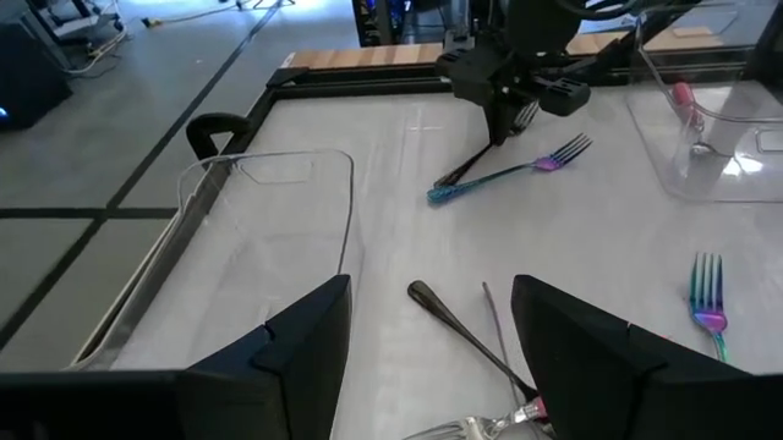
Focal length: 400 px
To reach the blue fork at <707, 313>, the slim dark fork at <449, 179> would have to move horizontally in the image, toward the right.
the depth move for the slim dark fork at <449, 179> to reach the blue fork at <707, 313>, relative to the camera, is closer
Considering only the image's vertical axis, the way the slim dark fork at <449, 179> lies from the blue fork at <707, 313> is up.
